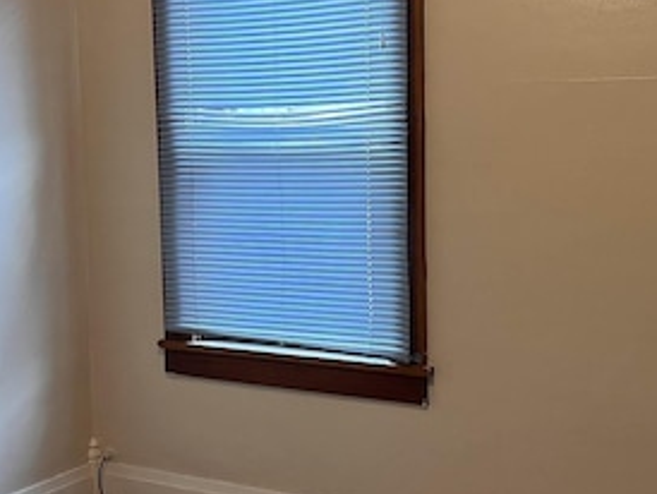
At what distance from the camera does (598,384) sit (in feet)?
9.43

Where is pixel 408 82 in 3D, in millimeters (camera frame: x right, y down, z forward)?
(222, -458, 3019)

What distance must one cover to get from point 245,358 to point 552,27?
137 centimetres

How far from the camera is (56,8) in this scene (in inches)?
139

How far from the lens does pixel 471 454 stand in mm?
3072

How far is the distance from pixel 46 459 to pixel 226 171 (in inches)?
44.9

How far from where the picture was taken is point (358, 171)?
3136 mm

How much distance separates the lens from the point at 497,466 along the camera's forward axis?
3039mm

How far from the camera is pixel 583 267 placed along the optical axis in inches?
112

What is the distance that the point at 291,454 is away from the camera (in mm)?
3373

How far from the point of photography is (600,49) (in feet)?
9.10

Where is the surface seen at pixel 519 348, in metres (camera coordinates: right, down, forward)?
(0.52, 0.28, 2.96)

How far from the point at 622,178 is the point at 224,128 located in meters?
1.23

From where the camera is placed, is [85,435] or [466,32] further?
[85,435]

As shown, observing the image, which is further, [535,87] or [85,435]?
[85,435]

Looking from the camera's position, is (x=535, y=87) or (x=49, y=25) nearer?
(x=535, y=87)

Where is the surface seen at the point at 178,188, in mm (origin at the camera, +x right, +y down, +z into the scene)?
(-484, -190, 3479)

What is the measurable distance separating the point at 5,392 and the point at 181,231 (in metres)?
0.75

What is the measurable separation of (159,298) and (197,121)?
2.01ft

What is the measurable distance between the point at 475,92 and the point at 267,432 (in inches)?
49.4

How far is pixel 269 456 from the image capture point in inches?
134
